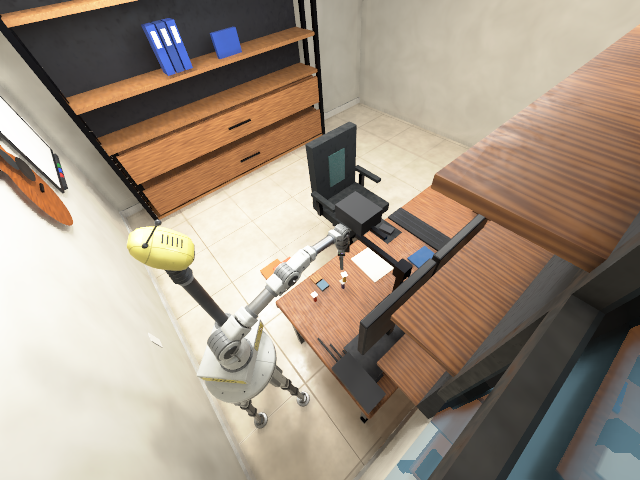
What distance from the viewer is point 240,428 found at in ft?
6.23

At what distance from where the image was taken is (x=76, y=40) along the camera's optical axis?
2.31 m

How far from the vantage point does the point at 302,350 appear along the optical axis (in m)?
2.21

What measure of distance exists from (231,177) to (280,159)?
81.2 cm

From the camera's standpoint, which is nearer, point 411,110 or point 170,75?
point 170,75

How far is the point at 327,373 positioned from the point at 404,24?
4.35 m

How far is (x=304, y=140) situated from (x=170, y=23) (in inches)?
79.77

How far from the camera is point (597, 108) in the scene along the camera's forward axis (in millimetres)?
447

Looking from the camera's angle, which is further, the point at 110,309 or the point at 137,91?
the point at 137,91

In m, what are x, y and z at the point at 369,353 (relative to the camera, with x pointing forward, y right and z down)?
(1.434, 0.266, 0.610)

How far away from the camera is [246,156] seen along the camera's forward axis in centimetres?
353.9

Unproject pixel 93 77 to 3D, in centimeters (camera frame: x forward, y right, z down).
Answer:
(250.0, -212.2, -152.3)

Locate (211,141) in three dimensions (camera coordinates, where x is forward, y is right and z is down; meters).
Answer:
(3.127, -1.272, -1.155)

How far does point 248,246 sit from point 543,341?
288.9cm

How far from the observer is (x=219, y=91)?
3.27 metres

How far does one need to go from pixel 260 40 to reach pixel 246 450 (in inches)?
157.95

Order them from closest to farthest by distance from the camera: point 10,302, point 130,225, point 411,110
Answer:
1. point 10,302
2. point 130,225
3. point 411,110

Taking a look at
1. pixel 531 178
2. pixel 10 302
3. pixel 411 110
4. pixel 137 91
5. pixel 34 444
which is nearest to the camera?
pixel 531 178

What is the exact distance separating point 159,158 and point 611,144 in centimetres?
336.7

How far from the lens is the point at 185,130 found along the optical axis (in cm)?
288.0

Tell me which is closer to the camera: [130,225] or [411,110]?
[130,225]

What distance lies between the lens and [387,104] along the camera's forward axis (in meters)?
4.50

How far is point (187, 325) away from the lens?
95.60 inches
